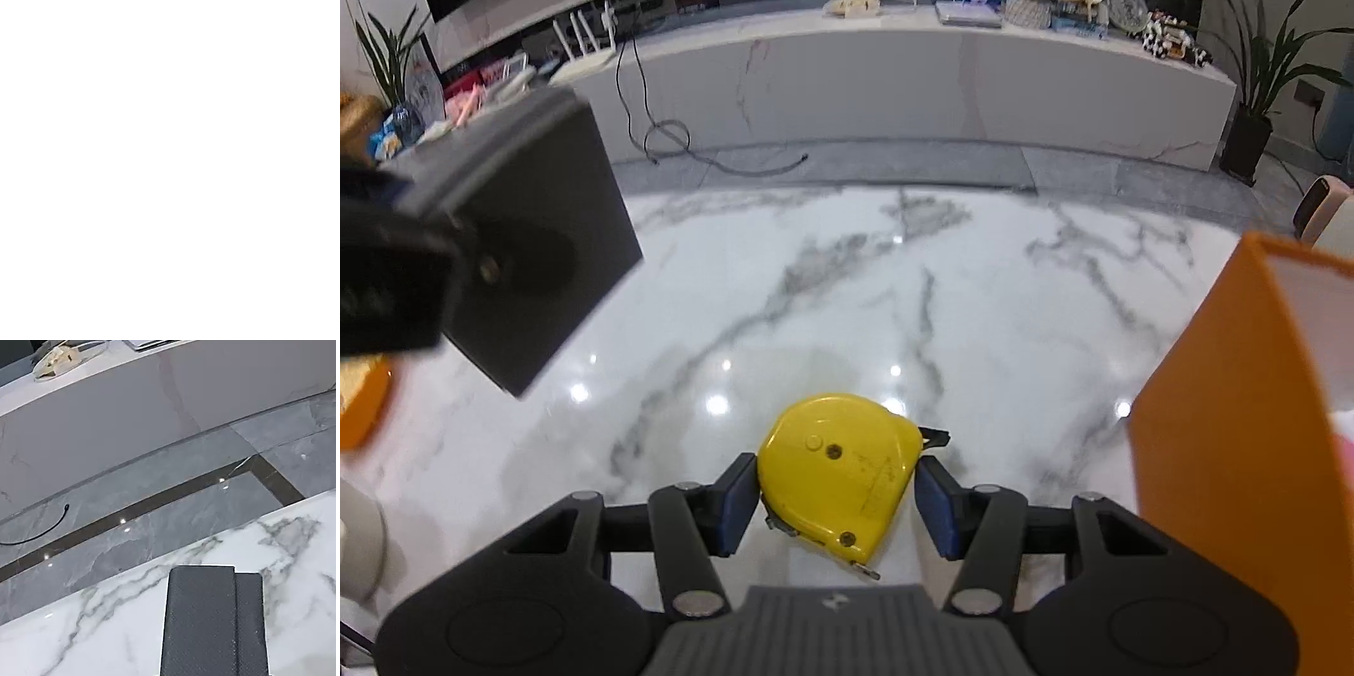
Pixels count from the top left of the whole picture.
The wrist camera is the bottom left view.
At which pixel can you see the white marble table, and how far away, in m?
(329, 559), 0.326 m

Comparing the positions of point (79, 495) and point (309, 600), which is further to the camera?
point (79, 495)

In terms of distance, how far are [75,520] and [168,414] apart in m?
0.394

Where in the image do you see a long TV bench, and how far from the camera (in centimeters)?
(160,379), 113.0 centimeters

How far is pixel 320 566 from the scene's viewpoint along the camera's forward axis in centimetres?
32.2

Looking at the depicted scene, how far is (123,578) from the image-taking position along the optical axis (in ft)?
1.193

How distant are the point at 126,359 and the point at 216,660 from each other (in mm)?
1074

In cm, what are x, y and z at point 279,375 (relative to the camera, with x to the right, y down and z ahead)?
(33.2, -42.4, 124.2)

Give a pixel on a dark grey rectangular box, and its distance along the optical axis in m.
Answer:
(210, 638), 0.111 m

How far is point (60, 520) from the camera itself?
1119mm

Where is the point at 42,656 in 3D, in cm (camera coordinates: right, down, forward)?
(-10.6, 11.7, 32.1)

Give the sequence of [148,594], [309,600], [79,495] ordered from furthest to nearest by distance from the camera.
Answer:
[79,495] → [148,594] → [309,600]

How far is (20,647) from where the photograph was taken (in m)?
0.333

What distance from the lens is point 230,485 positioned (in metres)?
1.058

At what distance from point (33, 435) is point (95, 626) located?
2.850 ft

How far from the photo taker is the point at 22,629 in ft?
1.141

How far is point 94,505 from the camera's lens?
112.9 centimetres

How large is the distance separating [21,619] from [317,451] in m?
0.945

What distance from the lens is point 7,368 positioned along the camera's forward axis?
1.231 m

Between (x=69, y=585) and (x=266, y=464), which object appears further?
(x=266, y=464)
